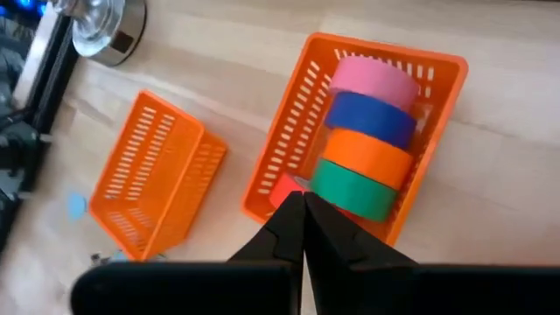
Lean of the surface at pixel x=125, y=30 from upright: 11°
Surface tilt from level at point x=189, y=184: 79°
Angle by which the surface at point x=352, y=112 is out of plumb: 82°
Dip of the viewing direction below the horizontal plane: 62°
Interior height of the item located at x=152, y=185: 5.4 centimeters
